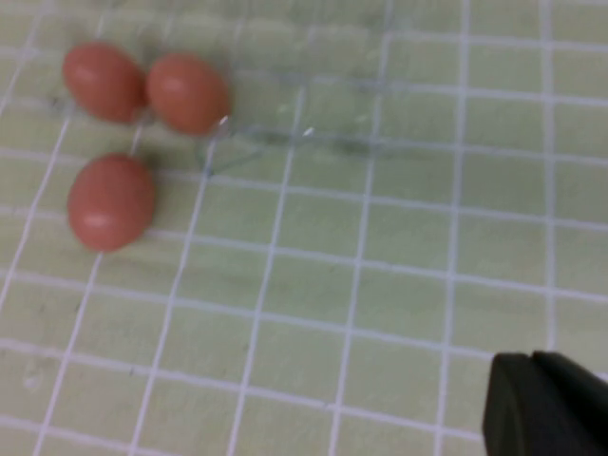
> Farther one, pixel (110, 142) or pixel (563, 415)?
pixel (110, 142)
> Q: distance between pixel (212, 324) and pixel (153, 97)? Report lengths in millimetres.
126
> Find the depth of pixel (212, 324). Report lengths in millimetres.
305
> Find the distance between pixel (153, 97) and the camera. Report lengths in millimetres.
311
> camera to pixel (136, 304) distance pls
Report lengths in millimetres.
312
> Roughly how far is pixel (146, 408) from pixel (30, 417) in the actual scene? Report lengths in millimetres.
60
> Q: distance between pixel (136, 304) and pixel (563, 415)? Report lengths in millimetres.
257
> what is distance of pixel (30, 417) to the camera
Report lengths in millimetres.
298
